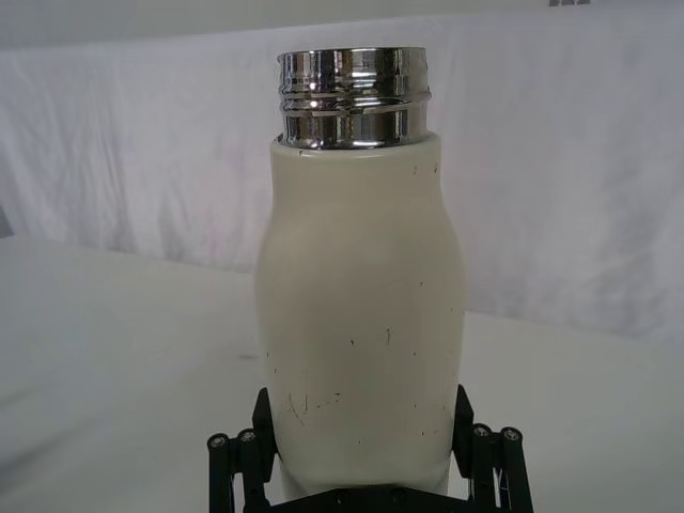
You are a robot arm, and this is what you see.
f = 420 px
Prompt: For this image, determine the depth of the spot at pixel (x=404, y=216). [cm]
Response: About 11.2 cm

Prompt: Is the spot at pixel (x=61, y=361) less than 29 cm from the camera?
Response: No

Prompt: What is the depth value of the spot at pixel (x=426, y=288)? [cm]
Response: About 12.0 cm

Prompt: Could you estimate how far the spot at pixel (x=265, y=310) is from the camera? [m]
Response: About 0.130 m

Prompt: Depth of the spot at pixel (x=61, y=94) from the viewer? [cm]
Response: About 67.2 cm

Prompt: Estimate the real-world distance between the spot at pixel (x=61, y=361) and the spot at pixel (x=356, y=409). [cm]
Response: About 39.5 cm

